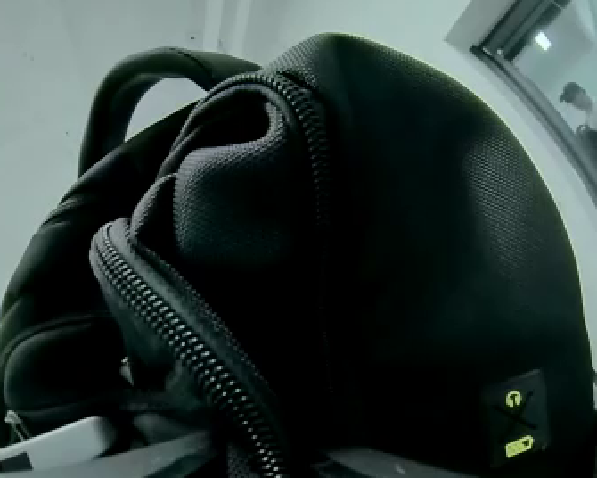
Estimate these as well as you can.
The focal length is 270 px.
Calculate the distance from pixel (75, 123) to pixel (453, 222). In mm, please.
2572
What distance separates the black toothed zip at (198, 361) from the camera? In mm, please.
77
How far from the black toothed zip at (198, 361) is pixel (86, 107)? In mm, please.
2533
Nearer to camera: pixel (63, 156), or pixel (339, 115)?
pixel (339, 115)
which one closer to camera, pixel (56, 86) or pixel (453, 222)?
pixel (453, 222)
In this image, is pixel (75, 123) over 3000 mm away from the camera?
No
